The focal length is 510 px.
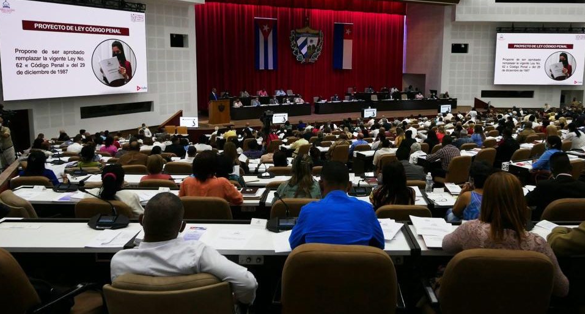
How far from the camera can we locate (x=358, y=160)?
28.8ft

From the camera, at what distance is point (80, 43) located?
13.0m

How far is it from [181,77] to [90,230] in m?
14.3

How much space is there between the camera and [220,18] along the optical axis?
1915 centimetres

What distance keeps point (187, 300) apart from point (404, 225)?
1.62 m

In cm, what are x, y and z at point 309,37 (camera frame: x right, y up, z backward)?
(69, 497, -2140)

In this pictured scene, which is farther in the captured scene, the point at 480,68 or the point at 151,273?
the point at 480,68

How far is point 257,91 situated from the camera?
20.7 m

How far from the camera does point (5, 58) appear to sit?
1132cm

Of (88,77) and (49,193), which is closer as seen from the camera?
(49,193)

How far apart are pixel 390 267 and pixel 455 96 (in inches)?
853

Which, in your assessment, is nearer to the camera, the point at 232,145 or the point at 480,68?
the point at 232,145

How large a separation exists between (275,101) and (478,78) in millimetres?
9702

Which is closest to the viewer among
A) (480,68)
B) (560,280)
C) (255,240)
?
(560,280)

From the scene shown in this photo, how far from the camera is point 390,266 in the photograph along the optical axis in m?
2.13

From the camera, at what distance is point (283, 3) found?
20332 mm

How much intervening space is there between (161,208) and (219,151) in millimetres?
7271

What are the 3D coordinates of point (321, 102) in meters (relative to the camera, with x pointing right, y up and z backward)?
(1.08, 2.03, -19.34)

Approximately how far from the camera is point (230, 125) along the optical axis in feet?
51.2

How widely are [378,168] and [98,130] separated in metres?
9.79

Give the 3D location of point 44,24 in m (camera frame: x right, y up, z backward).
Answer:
(-5.82, 3.10, -12.04)

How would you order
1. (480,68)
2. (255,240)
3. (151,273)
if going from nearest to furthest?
(151,273), (255,240), (480,68)

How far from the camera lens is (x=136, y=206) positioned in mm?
3873
